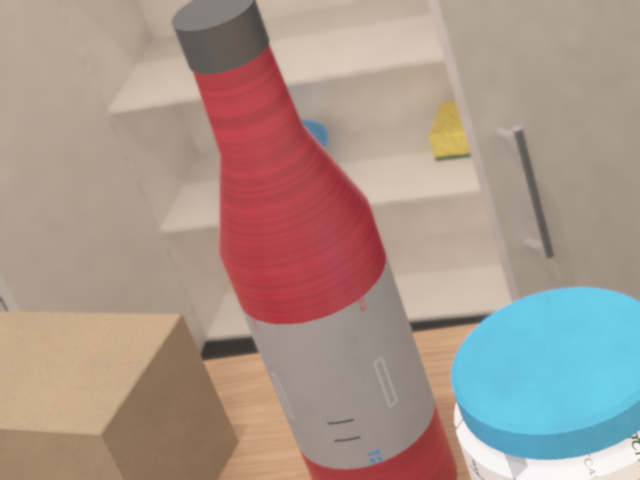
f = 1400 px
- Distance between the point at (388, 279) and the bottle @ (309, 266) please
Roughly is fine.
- 4 centimeters
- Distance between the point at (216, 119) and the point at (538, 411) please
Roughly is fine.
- 15 centimeters
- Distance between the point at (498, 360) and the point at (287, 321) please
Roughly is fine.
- 9 centimeters
